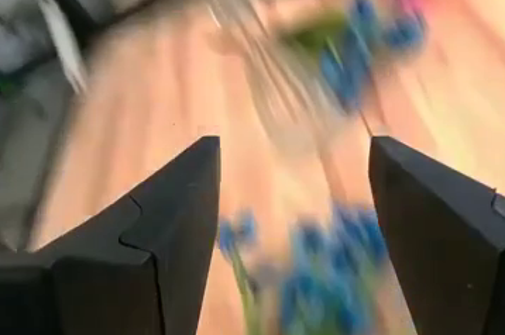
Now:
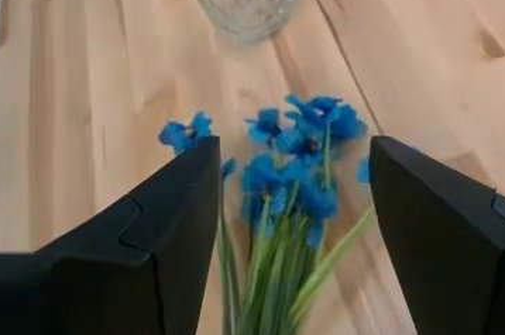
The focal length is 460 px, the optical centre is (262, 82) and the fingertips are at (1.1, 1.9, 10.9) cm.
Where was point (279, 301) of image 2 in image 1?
out of view
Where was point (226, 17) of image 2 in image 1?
[281, 130]
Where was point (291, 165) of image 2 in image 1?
[327, 267]
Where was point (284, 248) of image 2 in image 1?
out of view
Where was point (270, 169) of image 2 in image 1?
[307, 274]
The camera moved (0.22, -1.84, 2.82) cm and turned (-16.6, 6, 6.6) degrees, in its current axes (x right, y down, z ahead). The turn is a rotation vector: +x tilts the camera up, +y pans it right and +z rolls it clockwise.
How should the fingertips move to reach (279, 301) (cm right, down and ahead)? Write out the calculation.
Same point in image 1: out of view, so can't triangulate
Depth: about 24.5 cm
Right of the camera = (x - centre x) * depth / focal length = (279 - 262) * 24.5 / 460 = 0.9 cm
Down from the camera = (y - centre y) * depth / focal length = (301 - 82) * 24.5 / 460 = 11.7 cm
From the fingertips = (right, down, depth) - fingertips = (0.9, 11.7, 24.5) - (1.1, 1.9, 10.9) = (-0.2, 9.8, 13.6) cm
Between the fingers? no
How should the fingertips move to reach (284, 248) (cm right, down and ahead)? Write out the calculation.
Same point in image 1: out of view, so can't triangulate
Depth: about 25.2 cm
Right of the camera = (x - centre x) * depth / focal length = (284 - 262) * 25.2 / 460 = 1.2 cm
Down from the camera = (y - centre y) * depth / focal length = (248 - 82) * 25.2 / 460 = 9.1 cm
From the fingertips = (right, down, depth) - fingertips = (1.2, 9.1, 25.2) - (1.1, 1.9, 10.9) = (0.1, 7.2, 14.3) cm
Between the fingers? no
